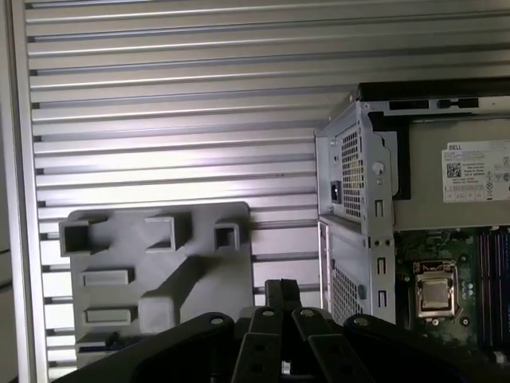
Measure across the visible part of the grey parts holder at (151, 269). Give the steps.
Physical span ~ 21.7 cm
Edges: (72, 289), (250, 263)
Span in pixels = sqrt((250 - 72)**2 + (289 - 263)**2) = 180 px
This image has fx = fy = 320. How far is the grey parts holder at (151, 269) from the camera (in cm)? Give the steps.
Depth = focal length * physical span / span in pixels = 320 * 21.7 / 180 = 38.6 cm
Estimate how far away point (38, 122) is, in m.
0.38
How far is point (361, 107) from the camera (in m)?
0.21
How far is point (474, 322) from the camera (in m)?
0.37
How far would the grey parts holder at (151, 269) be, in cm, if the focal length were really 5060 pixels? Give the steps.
Depth = focal length * physical span / span in pixels = 5060 * 21.7 / 180 = 610.0 cm
